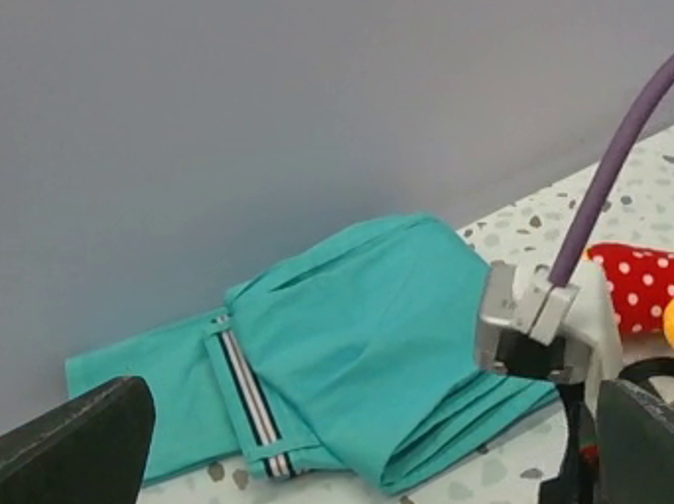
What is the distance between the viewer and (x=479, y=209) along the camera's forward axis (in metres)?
0.812

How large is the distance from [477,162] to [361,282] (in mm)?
210

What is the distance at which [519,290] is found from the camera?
26.7 centimetres

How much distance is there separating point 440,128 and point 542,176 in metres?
0.159

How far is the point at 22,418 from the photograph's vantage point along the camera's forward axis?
69.7cm

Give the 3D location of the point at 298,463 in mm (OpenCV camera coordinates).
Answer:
(-26, 151, 548)

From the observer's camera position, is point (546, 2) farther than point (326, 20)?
Yes

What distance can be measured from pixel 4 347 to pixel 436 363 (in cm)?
35.9

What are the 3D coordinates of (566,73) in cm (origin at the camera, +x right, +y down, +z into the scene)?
(23.9, -18.5, 78.2)

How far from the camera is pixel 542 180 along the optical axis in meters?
0.836

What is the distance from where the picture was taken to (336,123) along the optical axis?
0.694m

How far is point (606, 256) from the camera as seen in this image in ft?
1.880

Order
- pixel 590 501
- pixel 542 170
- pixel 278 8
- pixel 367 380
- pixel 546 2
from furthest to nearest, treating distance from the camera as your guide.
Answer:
pixel 542 170 → pixel 546 2 → pixel 278 8 → pixel 367 380 → pixel 590 501

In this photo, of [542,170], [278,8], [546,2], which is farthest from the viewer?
[542,170]

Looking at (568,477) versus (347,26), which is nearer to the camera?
(568,477)

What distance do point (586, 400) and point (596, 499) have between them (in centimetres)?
4.1

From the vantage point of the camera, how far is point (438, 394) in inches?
21.50

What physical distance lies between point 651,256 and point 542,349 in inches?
14.19

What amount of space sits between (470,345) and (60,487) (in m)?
0.493

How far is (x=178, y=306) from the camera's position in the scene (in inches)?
28.06

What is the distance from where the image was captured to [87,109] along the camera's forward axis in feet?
1.962

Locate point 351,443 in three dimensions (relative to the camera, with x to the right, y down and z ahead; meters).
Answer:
(0.011, 0.136, 0.543)
